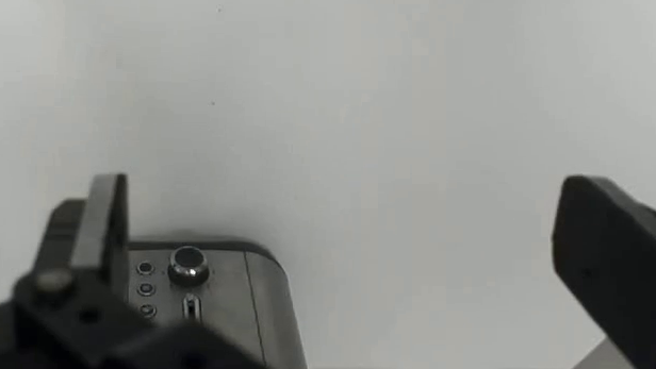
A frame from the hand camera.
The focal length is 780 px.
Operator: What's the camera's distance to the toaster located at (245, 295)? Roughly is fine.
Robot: It's 50 cm away.
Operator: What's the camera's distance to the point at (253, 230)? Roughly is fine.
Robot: It's 56 cm away.
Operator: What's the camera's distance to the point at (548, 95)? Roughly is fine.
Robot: It's 54 cm away.
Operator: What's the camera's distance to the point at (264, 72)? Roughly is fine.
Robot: It's 49 cm away.
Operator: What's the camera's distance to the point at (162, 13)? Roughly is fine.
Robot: It's 46 cm away.
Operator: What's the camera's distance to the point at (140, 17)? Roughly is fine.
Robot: It's 46 cm away.
